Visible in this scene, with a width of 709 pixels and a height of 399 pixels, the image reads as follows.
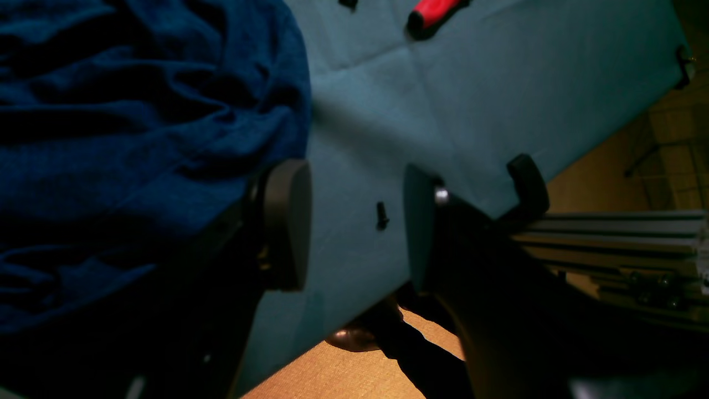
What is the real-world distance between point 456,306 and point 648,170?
6.668 feet

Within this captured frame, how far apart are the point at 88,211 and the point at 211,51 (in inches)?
4.53

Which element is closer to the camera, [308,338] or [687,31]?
[308,338]

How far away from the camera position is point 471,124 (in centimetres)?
27.1

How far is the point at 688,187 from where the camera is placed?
1.422 m

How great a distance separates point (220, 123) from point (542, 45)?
32.2 centimetres

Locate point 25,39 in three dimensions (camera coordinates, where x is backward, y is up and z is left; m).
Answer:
(-0.152, 0.083, 0.170)

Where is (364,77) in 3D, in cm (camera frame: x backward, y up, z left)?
(-23.1, 9.3, -0.7)

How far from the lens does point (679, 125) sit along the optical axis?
56.20 inches

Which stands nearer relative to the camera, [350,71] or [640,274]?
[350,71]

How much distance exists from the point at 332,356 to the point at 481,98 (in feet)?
3.181

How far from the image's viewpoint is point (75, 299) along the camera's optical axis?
0.509 ft

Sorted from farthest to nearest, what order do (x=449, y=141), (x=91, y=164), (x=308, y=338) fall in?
(x=449, y=141), (x=308, y=338), (x=91, y=164)

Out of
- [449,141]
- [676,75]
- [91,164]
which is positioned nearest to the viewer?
[91,164]

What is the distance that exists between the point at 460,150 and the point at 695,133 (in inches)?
74.41

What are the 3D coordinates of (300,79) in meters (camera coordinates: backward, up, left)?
(-0.208, 0.083, 0.038)

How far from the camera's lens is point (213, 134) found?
0.613 ft

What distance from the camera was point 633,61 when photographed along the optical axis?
37.3cm

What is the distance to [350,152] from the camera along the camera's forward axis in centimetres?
22.4

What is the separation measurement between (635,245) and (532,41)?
0.219 metres

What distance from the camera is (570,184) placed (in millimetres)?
1295

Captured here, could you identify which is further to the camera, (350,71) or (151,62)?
(350,71)

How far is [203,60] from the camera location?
18.7 cm
